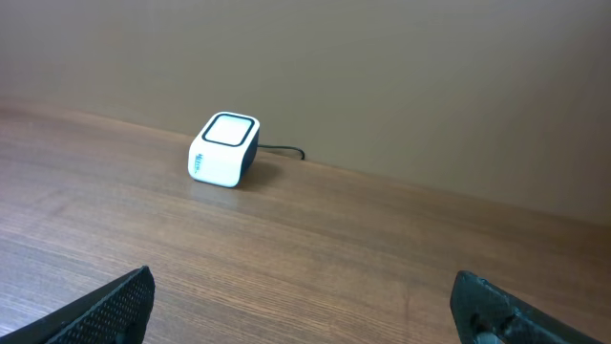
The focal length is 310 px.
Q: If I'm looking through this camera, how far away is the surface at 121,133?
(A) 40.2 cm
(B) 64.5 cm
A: B
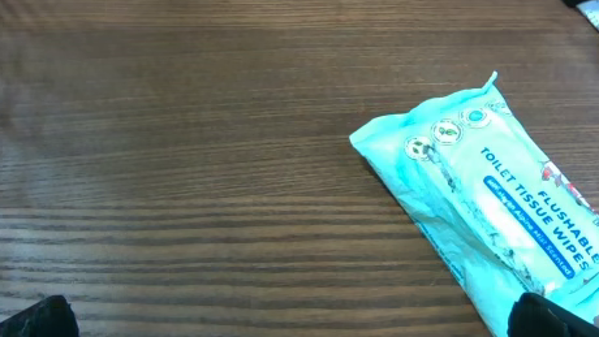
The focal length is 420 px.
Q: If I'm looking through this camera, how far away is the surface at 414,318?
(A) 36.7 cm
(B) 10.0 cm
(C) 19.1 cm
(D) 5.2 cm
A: C
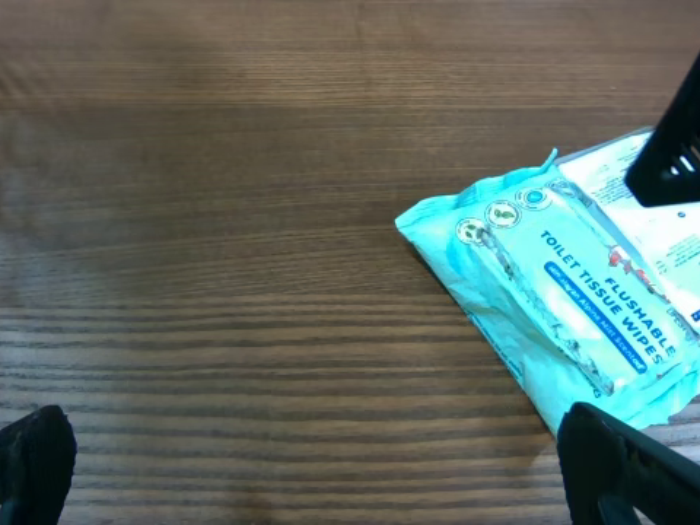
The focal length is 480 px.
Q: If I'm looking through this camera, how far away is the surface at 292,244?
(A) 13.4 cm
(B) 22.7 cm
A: B
